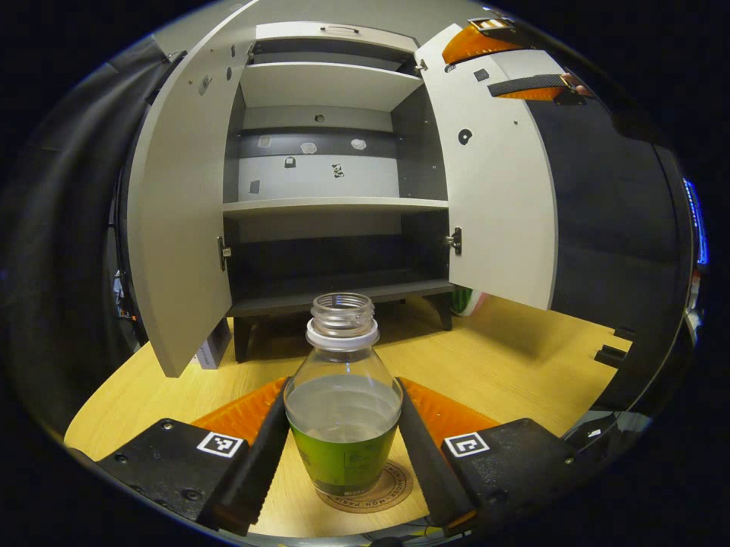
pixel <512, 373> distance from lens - 35 centimetres
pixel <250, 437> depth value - 7 centimetres
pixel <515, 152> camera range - 29 centimetres
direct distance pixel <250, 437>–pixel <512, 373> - 45 centimetres
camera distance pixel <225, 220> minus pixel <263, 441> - 31 centimetres
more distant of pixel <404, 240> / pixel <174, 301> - pixel <404, 240>
